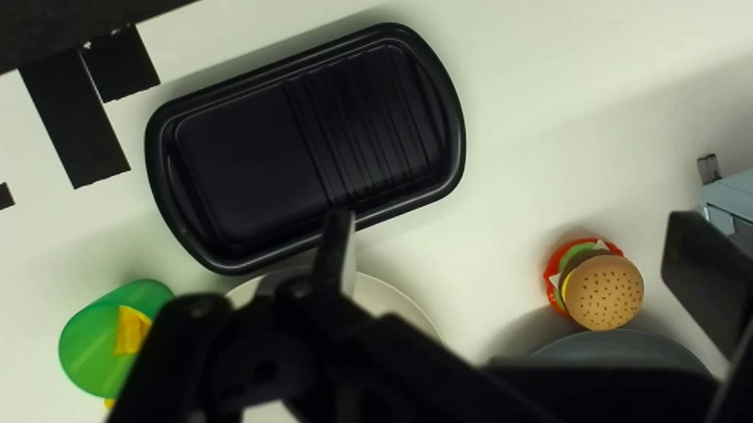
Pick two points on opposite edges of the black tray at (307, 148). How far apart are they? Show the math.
Actual size ≈ 25.7 cm
Opposite edges: (158, 207), (456, 93)
Size in pixels = sqrt((456 - 158)^2 + (207 - 93)^2) = 319 px
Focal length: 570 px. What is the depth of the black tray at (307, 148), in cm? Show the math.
Depth = focal length * actual size / size in pixels = 570 * 25.7 / 319 = 45.9 cm
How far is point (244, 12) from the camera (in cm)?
47.2
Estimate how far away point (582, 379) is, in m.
0.092
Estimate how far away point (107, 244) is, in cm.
49.1
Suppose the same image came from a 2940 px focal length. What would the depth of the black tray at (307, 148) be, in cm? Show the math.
Depth = focal length * actual size / size in pixels = 2940 * 25.7 / 319 = 236.9 cm
